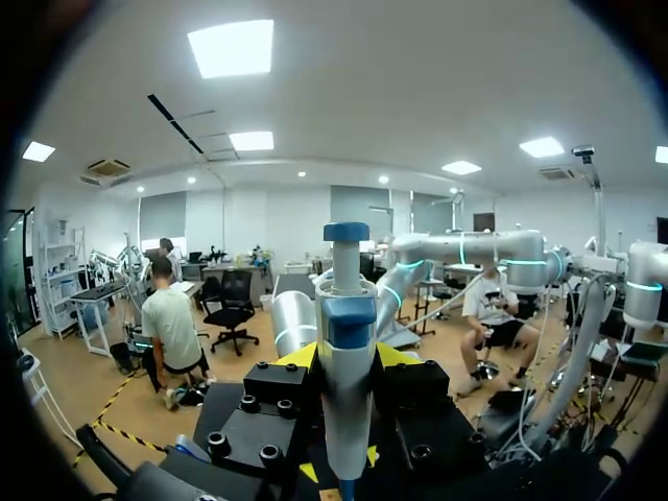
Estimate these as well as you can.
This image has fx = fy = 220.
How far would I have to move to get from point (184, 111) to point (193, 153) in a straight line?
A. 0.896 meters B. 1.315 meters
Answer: B
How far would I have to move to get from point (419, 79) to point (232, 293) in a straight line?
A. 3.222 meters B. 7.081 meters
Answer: A
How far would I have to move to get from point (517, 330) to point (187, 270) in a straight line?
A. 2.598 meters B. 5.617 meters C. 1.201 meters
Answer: B
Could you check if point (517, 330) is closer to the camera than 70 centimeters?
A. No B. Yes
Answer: A
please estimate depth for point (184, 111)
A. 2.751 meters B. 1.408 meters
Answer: B
